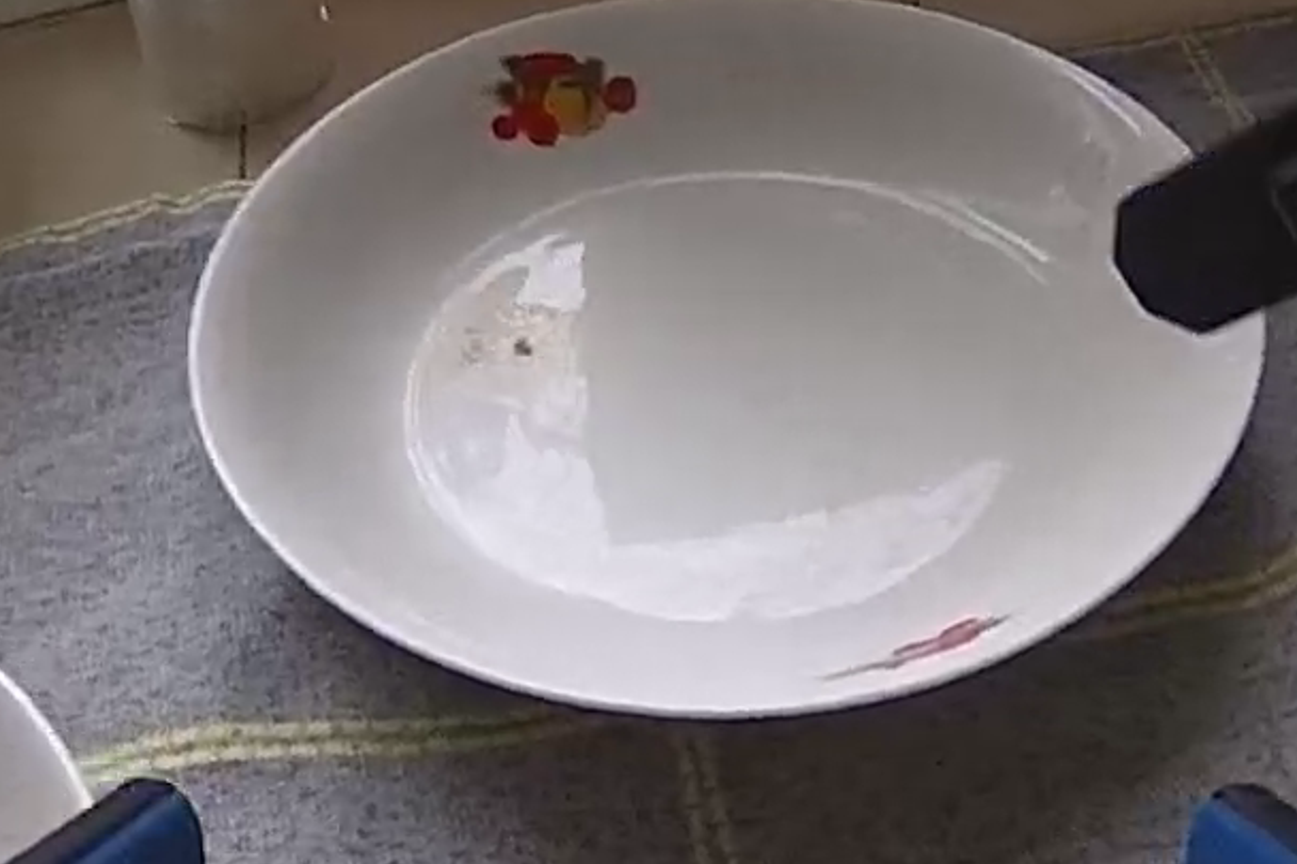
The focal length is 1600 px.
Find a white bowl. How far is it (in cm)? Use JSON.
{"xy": [673, 353], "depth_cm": 29.5}
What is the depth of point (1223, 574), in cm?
25.6
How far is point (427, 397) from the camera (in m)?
0.29
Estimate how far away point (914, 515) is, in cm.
26.3
